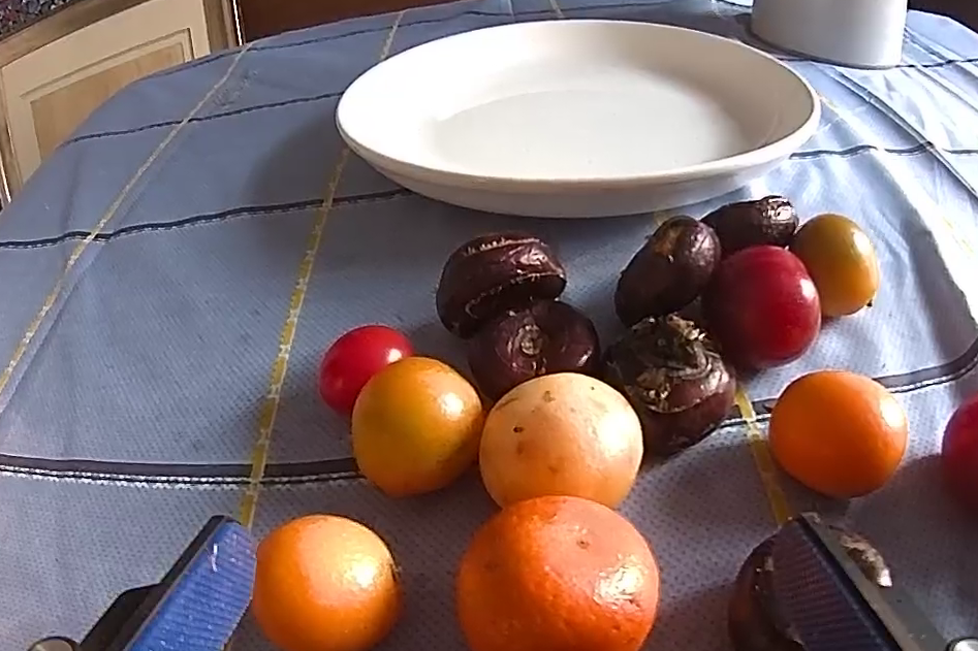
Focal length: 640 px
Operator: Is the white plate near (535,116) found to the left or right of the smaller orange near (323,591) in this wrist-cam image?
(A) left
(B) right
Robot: (B)
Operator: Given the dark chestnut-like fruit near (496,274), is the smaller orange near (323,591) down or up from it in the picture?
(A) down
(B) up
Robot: (A)
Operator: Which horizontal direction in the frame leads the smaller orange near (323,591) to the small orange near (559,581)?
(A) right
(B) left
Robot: (A)
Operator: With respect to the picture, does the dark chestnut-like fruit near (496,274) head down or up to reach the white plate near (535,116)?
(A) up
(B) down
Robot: (A)
